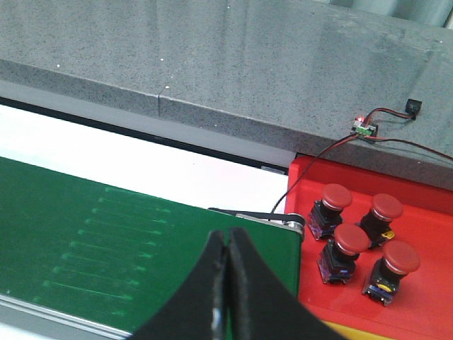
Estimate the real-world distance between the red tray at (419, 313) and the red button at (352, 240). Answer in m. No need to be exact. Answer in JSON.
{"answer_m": 0.13}
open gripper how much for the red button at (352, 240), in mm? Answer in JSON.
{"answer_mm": 38}
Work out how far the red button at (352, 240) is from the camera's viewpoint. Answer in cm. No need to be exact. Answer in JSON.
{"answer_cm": 38}
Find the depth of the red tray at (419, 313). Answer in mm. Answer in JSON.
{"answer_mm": 408}
